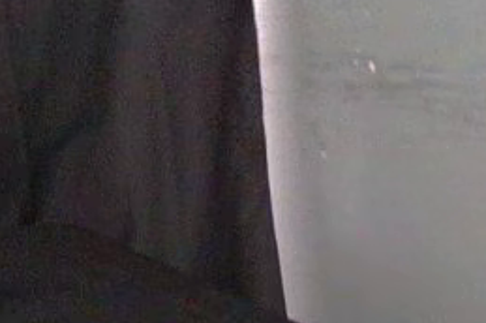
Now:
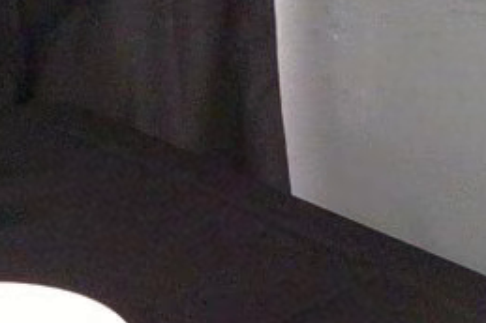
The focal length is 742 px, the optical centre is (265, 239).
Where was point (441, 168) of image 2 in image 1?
[429, 278]
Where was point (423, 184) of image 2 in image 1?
[412, 294]
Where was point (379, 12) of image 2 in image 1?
[363, 132]
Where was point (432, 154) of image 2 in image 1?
[419, 265]
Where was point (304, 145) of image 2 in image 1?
[298, 256]
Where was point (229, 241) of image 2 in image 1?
out of view
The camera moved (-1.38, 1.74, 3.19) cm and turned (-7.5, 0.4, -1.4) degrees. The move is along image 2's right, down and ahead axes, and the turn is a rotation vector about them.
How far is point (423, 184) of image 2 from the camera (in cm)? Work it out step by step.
Match in image 1: (412, 294)
Lens distortion: small
Without the rotation = (412, 294) rotated by (7.5, -0.4, 1.4) degrees = (406, 200)
Disparity in x = 406 − 423 = -17 px
Pixels from centre = 406 − 265 = 141 px
Depth = (focal length × move right − pixels from centre × move ahead) ÷ disparity = (742 × (-1.38) − 141 × 3.19) ÷ (-17) = (-1023.96 − 449.79) ÷ (-17) = -1473.75 ÷ (-17) = 86.7 cm
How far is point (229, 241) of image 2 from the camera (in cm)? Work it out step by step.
Match in image 1: out of view, so can't triangulate
Depth by eye ≈ 50.1 cm
